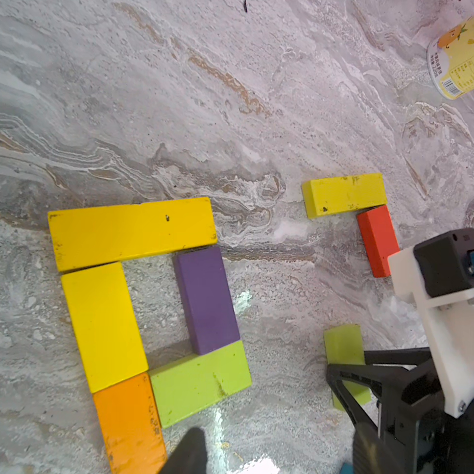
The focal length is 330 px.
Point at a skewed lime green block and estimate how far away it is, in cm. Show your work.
Location: (197, 380)
Edge pixels: (155, 400), (247, 364)
Size in the image = sqrt((247 - 155)^2 + (400 - 364)^2) = 99 px
Real size ≈ 5.9 cm
Distance = focal length * real size / size in the image = 330 * 5.9 / 99 = 19.7 cm
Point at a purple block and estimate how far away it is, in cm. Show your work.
Location: (210, 321)
Edge pixels: (195, 250), (217, 348)
Size in the image = sqrt((217 - 195)^2 + (348 - 250)^2) = 100 px
Real size ≈ 6.0 cm
Distance = focal length * real size / size in the image = 330 * 6.0 / 100 = 19.8 cm
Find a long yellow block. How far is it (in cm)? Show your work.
Location: (99, 236)
Edge pixels: (128, 205), (137, 257)
Size in the image = sqrt((137 - 128)^2 + (257 - 205)^2) = 53 px
Real size ≈ 2.9 cm
Distance = focal length * real size / size in the image = 330 * 2.9 / 53 = 18.1 cm
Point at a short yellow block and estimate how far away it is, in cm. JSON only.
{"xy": [350, 193], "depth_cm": 29.1}
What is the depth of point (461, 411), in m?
0.181
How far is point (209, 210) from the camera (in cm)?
21.9
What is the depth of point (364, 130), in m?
0.333
